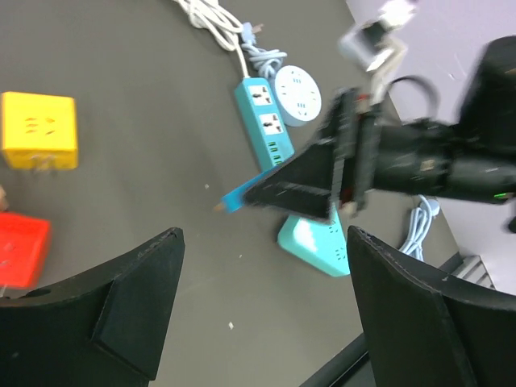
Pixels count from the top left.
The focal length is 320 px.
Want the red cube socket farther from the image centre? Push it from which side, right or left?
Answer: right
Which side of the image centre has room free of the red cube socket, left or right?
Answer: right
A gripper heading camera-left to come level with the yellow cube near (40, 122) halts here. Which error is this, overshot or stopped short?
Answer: stopped short
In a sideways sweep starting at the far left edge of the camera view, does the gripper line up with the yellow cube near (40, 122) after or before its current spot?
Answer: before
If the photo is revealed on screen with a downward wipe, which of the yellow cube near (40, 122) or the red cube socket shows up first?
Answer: the yellow cube
